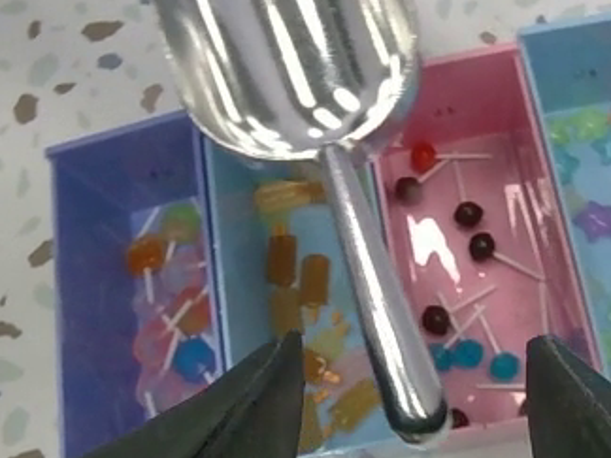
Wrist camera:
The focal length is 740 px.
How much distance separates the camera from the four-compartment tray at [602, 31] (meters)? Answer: 0.327
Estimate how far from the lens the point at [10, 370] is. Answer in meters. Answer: 0.418
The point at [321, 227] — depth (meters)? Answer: 0.397
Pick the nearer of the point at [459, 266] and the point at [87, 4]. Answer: point at [459, 266]
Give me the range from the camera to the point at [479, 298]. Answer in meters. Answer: 0.361
